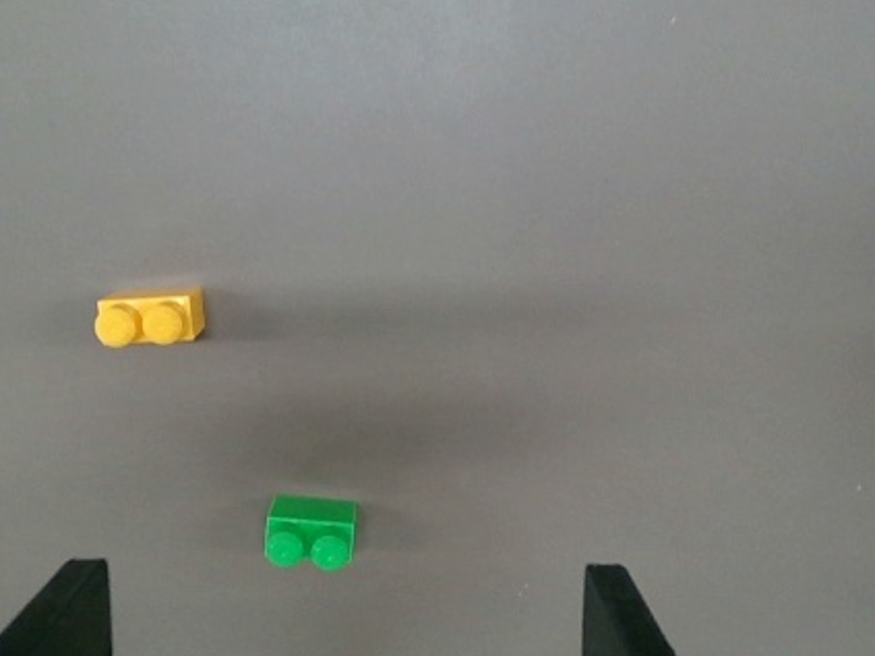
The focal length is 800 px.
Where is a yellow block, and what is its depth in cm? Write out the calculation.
Location: (158, 315)
Opposite edges: (95, 322), (202, 315)
Size in the image = sqrt((202 - 95)**2 + (322 - 315)**2) = 107 px
Physical size ~ 6.9 cm
Distance = focal length * physical size / size in the image = 800 * 6.9 / 107 = 51.6 cm
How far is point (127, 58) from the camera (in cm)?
54.5
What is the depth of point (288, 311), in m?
0.581
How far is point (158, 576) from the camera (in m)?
0.617
